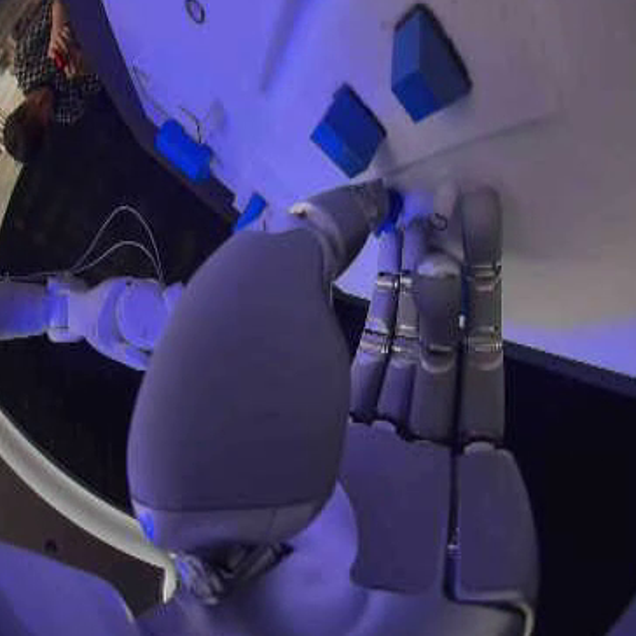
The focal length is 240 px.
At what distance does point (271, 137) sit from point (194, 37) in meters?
0.064

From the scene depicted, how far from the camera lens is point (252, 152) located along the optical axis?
0.513 feet

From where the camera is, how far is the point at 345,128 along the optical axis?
0.065 meters

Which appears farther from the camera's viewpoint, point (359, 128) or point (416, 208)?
point (416, 208)

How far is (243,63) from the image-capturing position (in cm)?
7.8

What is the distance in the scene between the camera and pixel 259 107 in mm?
106

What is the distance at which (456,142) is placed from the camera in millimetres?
57

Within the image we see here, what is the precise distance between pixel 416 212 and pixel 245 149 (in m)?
0.134

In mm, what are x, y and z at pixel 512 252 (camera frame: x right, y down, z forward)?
(87, -21, 82)

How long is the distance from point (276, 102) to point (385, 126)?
0.059m

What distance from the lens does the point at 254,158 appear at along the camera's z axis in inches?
6.39

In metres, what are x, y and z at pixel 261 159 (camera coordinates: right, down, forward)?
(-0.044, -0.094, 0.159)

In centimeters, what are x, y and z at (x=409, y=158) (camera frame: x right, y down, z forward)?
(3.4, -4.7, 7.5)

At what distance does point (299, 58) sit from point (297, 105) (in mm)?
23

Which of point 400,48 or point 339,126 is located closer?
point 400,48

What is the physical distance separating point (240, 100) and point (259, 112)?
1.4 centimetres

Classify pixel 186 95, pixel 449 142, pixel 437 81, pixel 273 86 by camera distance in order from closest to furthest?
pixel 437 81 < pixel 449 142 < pixel 273 86 < pixel 186 95

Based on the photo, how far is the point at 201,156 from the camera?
0.196 m

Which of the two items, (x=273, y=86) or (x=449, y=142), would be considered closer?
(x=449, y=142)

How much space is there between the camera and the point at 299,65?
69 mm

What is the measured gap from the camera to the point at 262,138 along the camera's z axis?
0.430 ft

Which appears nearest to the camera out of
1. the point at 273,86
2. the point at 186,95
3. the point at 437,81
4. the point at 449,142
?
the point at 437,81

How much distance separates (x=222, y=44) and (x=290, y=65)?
37 mm
